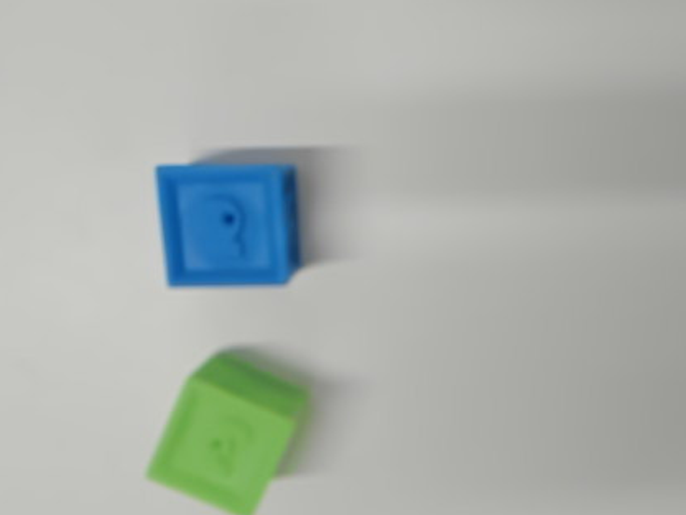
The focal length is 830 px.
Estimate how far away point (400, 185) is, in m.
0.420
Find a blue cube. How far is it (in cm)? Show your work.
Position in the image: (229, 218)
Edge pixels: (228, 166), (230, 284)
Apparent size = √((230 - 228)² + (284 - 166)²) = 118 px
True size ≈ 5.3 cm
Depth = focal length × true size / apparent size = 830 × 5.3 / 118 = 37.3 cm
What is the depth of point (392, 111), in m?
0.412
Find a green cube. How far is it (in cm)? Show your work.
Position in the image: (237, 415)
Edge pixels: (197, 497), (259, 369)
Apparent size = √((259 - 197)² + (497 - 369)²) = 142 px
True size ≈ 7.2 cm
Depth = focal length × true size / apparent size = 830 × 7.2 / 142 = 42.1 cm
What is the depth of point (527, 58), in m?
0.408
